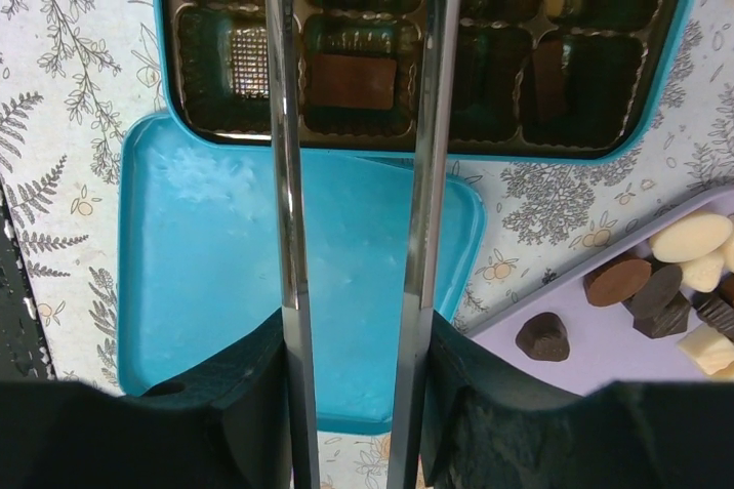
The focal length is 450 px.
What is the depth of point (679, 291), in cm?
26.6
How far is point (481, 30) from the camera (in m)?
0.163
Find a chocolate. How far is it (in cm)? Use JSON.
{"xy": [541, 338], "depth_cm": 26.4}
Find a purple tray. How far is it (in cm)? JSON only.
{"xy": [613, 354], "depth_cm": 29.2}
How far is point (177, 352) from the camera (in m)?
0.270
